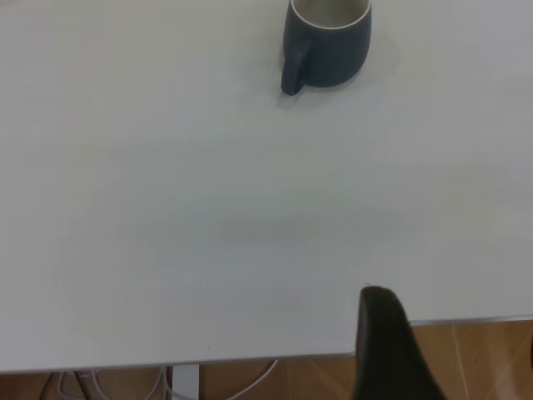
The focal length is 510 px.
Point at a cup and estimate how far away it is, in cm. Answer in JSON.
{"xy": [326, 35], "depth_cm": 48.4}
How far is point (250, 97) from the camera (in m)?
0.552
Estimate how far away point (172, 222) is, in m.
0.490
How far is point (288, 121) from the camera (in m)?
0.539
